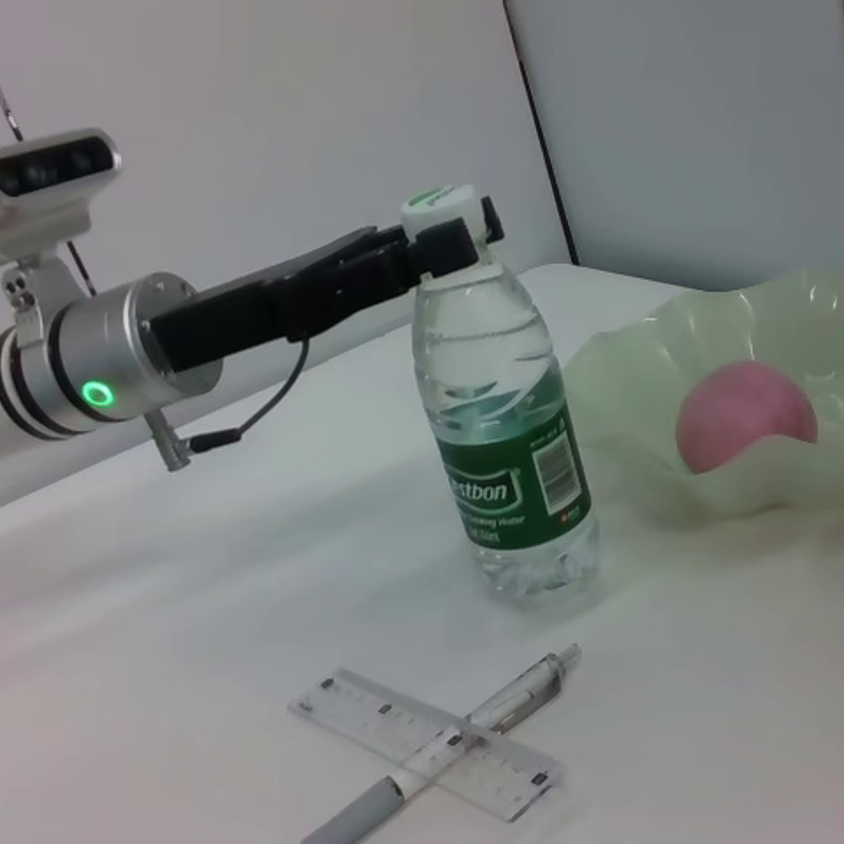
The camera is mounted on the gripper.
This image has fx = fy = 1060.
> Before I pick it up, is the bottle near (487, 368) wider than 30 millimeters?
yep
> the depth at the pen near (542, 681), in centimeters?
around 42.6 centimeters
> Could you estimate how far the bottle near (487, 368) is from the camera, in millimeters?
around 429 millimeters
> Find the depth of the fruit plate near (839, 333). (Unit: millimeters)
around 600 millimeters
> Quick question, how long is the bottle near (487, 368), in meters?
around 0.177 meters
